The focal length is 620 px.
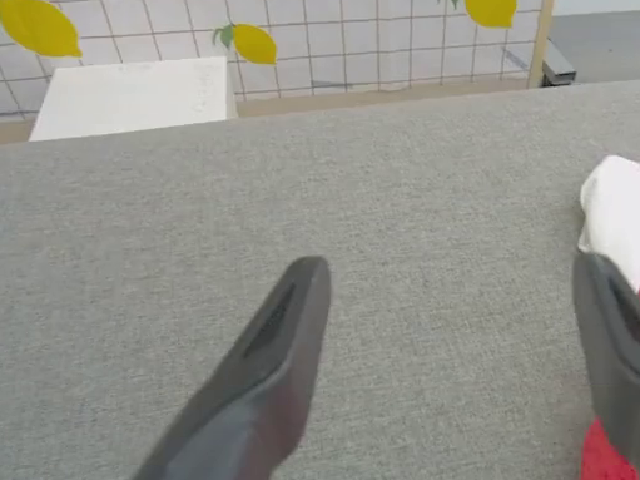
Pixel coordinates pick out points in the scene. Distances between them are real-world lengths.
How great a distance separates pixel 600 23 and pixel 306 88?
619mm

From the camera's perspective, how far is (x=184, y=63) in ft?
2.85

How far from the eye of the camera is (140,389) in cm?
24.7

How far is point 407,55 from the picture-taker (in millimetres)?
898

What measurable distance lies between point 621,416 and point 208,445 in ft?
0.18

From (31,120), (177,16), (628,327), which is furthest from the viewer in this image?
(31,120)

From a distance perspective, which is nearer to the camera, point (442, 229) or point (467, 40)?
point (442, 229)

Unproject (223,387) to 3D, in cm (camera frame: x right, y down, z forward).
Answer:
(-1.2, 1.9, 8.1)

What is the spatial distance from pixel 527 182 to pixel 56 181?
0.25m

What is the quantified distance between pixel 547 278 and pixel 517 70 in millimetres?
754

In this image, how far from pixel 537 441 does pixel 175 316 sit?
15.5 cm

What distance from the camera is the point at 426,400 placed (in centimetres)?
23.0

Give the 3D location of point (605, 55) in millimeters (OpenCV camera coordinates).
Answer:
(557, -365, 1115)

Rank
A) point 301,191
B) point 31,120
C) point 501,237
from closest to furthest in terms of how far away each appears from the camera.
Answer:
point 501,237
point 301,191
point 31,120

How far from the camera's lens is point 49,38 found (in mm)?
835

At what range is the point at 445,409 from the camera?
226mm

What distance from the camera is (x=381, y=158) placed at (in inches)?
13.60

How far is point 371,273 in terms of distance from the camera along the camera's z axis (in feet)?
0.91

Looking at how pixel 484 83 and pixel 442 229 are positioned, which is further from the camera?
pixel 484 83

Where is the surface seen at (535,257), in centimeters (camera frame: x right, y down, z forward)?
(10.1, 0.8, 27.6)

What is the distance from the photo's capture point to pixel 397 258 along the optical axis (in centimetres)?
28.2

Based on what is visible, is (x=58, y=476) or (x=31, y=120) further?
(x=31, y=120)

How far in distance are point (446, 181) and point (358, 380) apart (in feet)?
0.43
